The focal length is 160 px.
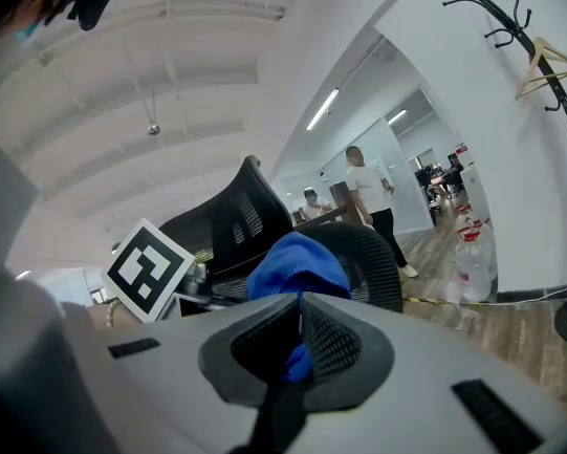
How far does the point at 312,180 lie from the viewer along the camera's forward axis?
14.666ft

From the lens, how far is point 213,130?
310.2cm

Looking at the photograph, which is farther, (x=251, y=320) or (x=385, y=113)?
(x=385, y=113)

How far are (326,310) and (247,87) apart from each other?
11.218ft

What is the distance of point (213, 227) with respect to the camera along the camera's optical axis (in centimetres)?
29.7

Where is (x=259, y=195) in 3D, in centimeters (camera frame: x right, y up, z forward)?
(-2.9, 3.7, 18.3)

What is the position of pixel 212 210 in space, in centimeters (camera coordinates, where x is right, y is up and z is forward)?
(-14.4, 3.3, 31.0)

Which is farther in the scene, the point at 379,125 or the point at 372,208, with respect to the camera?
the point at 379,125

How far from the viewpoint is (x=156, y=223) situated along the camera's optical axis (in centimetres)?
505.1

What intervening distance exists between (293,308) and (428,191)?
469.0 centimetres

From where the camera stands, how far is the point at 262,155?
3.029m

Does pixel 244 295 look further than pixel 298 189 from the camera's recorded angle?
No

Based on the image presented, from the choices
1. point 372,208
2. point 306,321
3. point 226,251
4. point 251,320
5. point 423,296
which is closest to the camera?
point 251,320

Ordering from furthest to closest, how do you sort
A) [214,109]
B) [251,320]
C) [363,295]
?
[214,109], [363,295], [251,320]

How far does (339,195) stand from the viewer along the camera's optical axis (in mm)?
1678

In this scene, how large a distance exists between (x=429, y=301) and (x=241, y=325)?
5.265 ft

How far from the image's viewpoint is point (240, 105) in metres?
2.737

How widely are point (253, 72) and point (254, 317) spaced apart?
3.321m

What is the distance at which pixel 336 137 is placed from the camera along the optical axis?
11.172ft

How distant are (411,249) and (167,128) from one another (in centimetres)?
488.5

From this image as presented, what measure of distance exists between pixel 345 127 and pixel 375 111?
83.7 centimetres

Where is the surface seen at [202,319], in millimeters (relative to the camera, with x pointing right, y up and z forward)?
(-40, -45, 70)

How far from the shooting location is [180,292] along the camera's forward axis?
0.406ft
